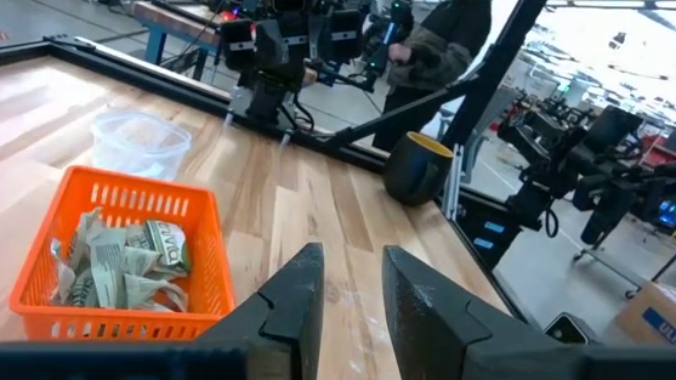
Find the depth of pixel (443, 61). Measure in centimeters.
193.6 cm
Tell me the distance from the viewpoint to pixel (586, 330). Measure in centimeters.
40.1 cm
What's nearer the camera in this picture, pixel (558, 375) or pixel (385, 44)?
pixel (558, 375)
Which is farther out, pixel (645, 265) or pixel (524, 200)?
pixel (645, 265)
